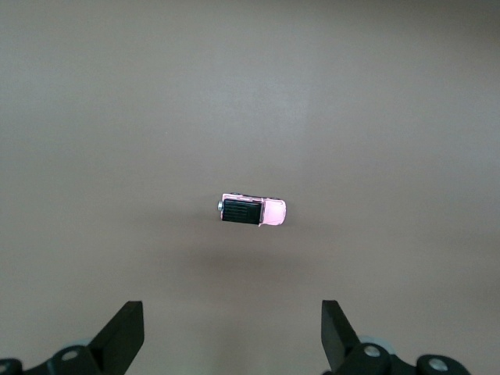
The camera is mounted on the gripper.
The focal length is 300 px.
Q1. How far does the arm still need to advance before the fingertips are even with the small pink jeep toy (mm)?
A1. 407

